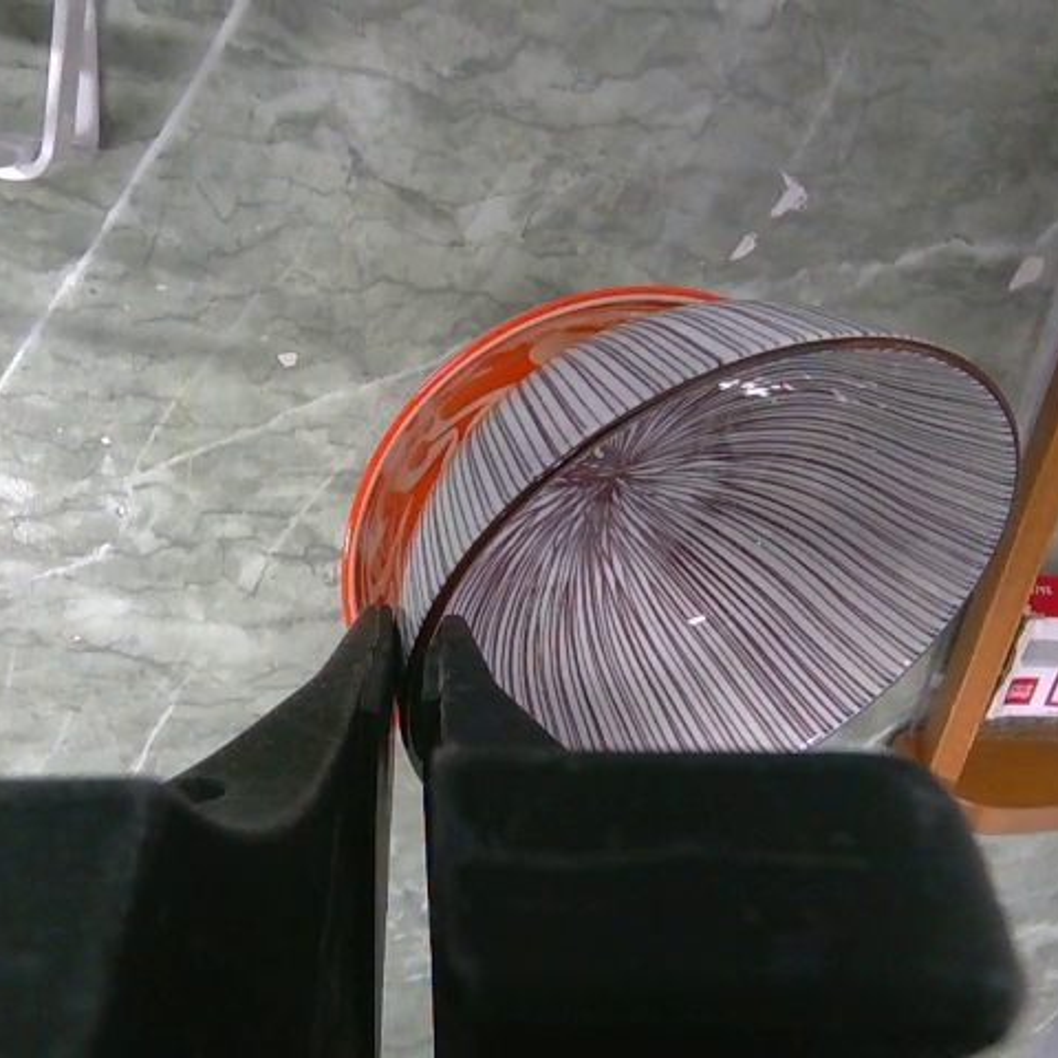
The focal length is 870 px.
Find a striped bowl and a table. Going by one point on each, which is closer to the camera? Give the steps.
Striped bowl: pixel (724, 532), depth ≈ 18.3 cm
Table: pixel (65, 441), depth ≈ 20.7 cm
Comparison: 18.3 < 20.7
Closer to the camera: striped bowl
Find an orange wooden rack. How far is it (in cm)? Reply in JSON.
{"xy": [1054, 463], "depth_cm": 23.0}
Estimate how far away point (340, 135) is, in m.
0.19
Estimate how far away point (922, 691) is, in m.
0.29
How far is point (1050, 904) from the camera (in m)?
0.35
